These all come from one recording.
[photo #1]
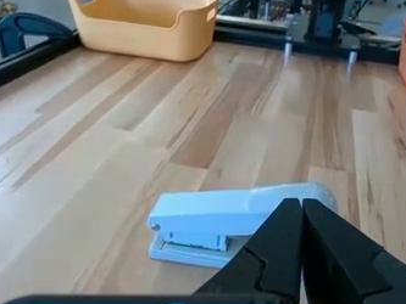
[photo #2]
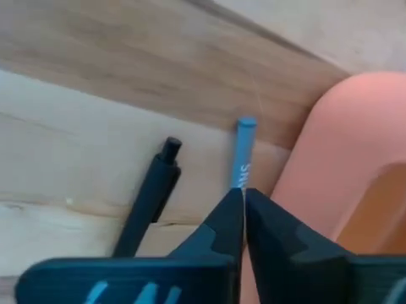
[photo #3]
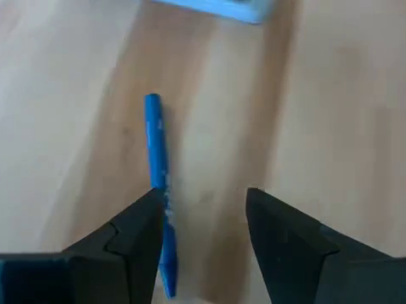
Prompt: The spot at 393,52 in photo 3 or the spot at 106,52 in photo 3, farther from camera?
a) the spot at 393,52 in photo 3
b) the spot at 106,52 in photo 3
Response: a

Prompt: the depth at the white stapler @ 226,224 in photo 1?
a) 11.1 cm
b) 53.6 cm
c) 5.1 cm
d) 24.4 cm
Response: d

